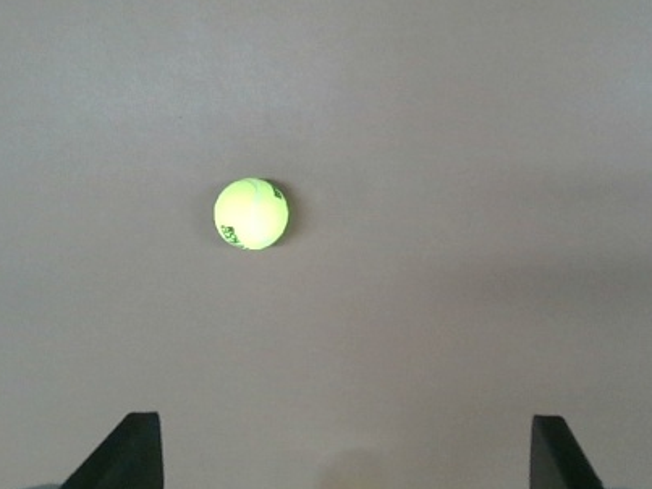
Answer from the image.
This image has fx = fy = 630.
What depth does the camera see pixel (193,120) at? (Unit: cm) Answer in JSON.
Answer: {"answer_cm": 63}
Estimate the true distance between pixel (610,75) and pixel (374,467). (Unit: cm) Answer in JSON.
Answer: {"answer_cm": 47}
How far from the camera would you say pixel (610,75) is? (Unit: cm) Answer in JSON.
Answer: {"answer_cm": 58}
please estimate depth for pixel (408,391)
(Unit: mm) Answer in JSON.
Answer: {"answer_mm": 660}
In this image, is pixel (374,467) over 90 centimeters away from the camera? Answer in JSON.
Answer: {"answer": false}
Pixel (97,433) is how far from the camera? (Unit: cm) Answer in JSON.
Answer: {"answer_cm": 71}
